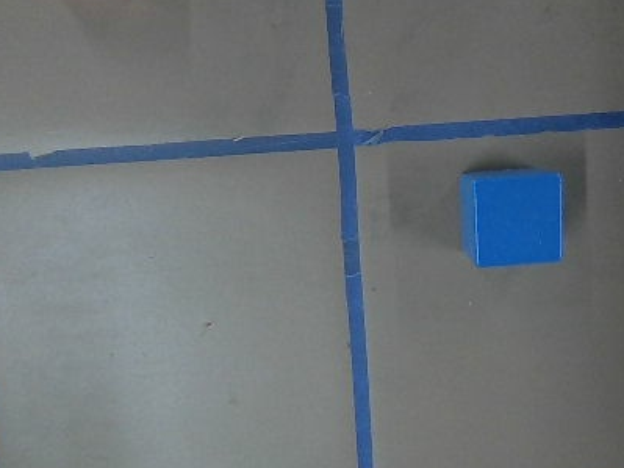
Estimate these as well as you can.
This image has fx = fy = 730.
Say the depth of the surface at (604, 33). Answer in cm. Return JSON.
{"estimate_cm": 42.1}
In this picture, how far from the camera is the surface at (215, 304), in cm? Return JSON.
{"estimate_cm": 45.9}
What's the depth of the surface at (227, 276) in this frame, in cm? Return JSON.
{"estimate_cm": 45.5}
Has the surface at (341, 378) got more than 30 cm of space between it and the camera? Return JSON.
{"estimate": true}
what is distance of the surface at (147, 105) to the camera
Answer in cm. Return JSON.
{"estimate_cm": 44.3}
